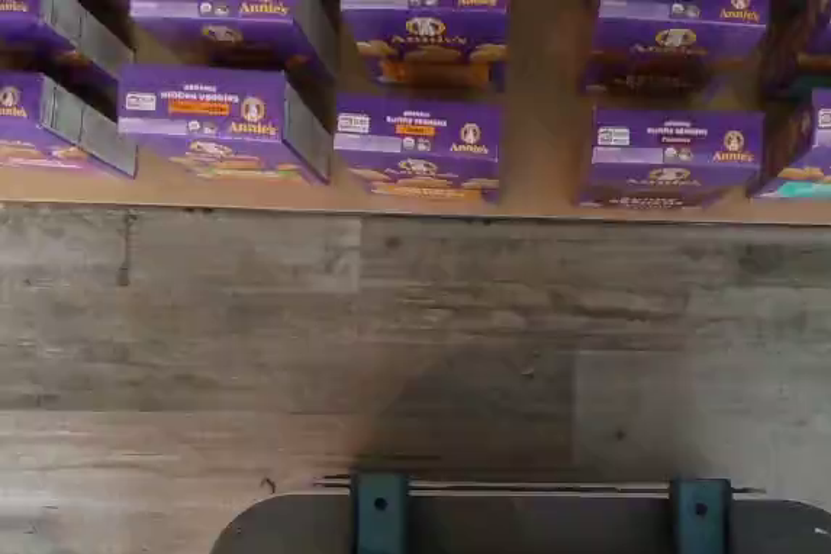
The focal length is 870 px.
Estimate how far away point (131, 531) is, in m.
1.016
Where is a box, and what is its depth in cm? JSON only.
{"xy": [229, 123], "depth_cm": 72.8}
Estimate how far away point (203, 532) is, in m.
1.014
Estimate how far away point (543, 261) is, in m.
1.000
